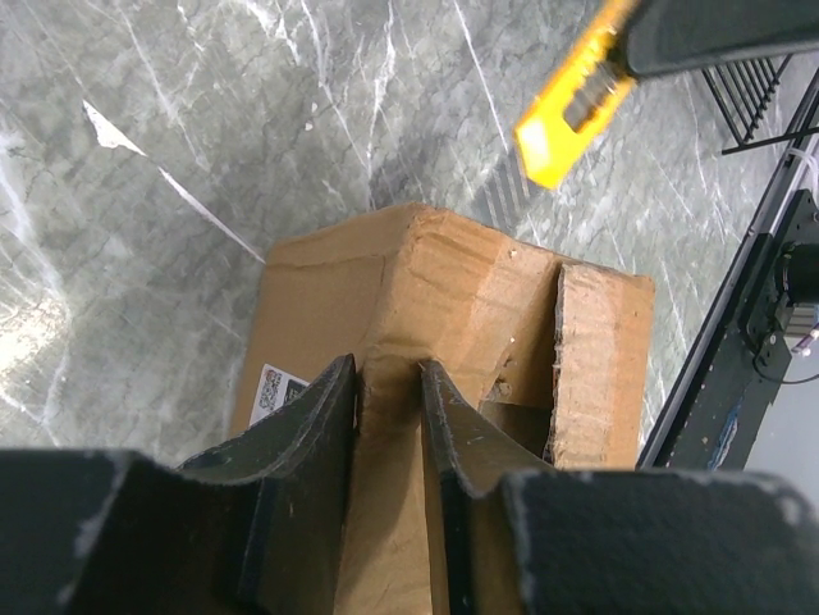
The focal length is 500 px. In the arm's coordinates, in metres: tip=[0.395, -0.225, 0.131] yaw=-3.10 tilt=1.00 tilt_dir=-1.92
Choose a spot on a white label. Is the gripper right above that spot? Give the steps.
White label: at (273, 385)
Going straight down, the gripper lands at: (387, 370)
Gap right in the image ≈ -0.016 m
Gap up in the image ≈ -0.011 m
Image right, in the arm's axes = (cos(yaw), sin(yaw)) = (cos(-3.10), sin(-3.10)) = (-0.999, -0.042)
Image up, in the arm's axes = (-sin(yaw), cos(yaw)) = (0.042, -0.999)
Move = gap right × image right + gap up × image up = -0.016 × (-0.999, -0.042) + (-0.011) × (0.042, -0.999) = (0.016, 0.012) m
New position = tip + move = (0.395, -0.225) + (0.016, 0.012) = (0.411, -0.213) m
Length of the move = √(0.016² + 0.012²) = 0.02000 m
Lined up (within 0.02 m)? 0.02000 ≥ 0.02, so no
